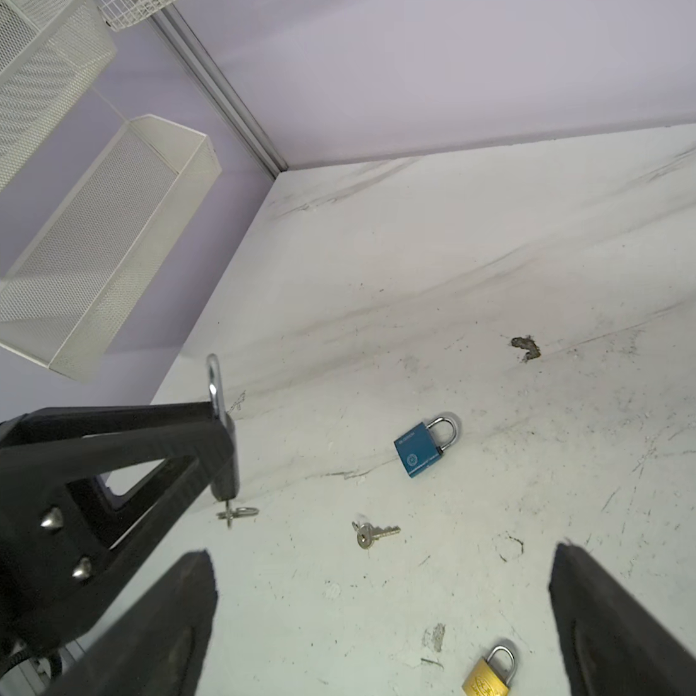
Best lateral move for the gripper to clear the blue padlock at (415,445): left.
the on-screen vertical direction for getting the gold lock at (487,687) to the small key at (365,532) is up
direction to move the gold lock at (487,687) to reach the small key at (365,532), left or right: left
The vertical direction in the picture that takes the blue padlock at (415,445) to the gold lock at (487,687) is down.
